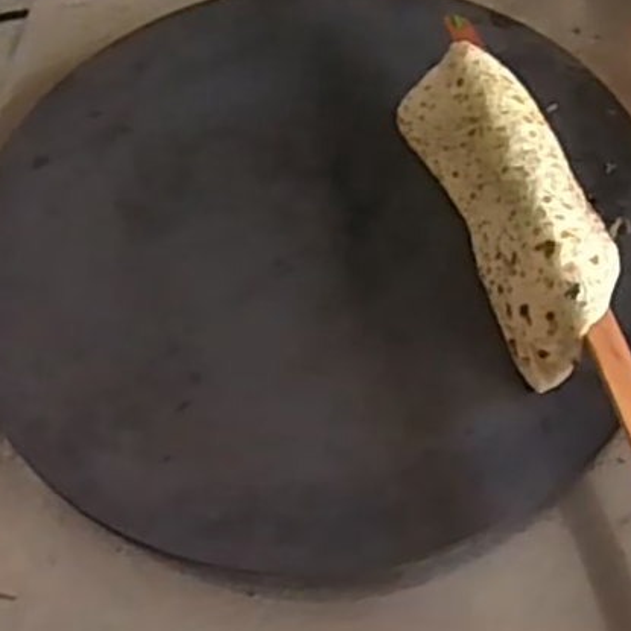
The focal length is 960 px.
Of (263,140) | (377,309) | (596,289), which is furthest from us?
(263,140)

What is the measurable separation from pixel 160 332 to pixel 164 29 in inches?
11.92

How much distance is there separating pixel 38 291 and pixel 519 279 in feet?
1.11

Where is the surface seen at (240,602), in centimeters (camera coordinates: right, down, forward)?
(-4.6, 18.0, 62.5)

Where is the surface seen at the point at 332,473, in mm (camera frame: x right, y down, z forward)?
(11, 98, 605)

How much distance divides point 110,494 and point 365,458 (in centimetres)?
16.1

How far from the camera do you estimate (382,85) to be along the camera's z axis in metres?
0.76

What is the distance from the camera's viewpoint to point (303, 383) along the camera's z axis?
0.64m

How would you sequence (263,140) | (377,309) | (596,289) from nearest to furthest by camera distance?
(596,289) → (377,309) → (263,140)

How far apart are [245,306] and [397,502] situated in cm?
18.0

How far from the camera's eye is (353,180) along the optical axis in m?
0.72

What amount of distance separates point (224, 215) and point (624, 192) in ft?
0.99

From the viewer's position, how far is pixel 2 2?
3.763ft

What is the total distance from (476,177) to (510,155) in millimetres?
49

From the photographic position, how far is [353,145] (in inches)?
29.03

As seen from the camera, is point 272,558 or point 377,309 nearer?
point 272,558

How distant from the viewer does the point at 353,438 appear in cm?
61.1

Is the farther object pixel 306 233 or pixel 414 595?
pixel 306 233

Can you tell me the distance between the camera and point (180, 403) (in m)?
0.65

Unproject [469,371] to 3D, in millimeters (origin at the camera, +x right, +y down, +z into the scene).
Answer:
(102, 37, 635)

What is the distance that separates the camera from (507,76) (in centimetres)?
68.8

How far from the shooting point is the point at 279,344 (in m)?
0.66
